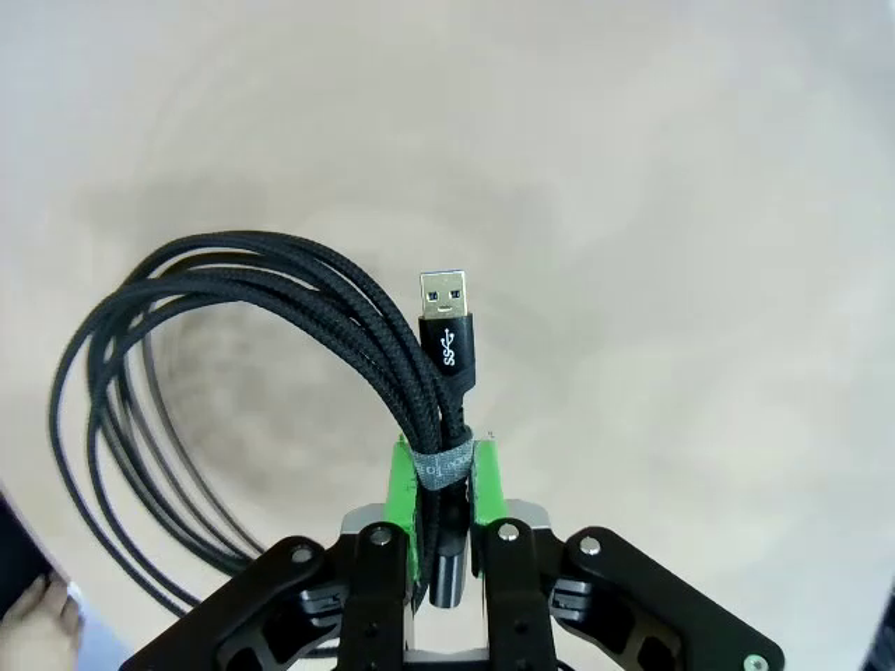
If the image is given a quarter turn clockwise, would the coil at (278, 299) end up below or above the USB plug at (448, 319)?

above

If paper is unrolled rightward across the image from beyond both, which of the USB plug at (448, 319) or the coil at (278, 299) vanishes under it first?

the coil

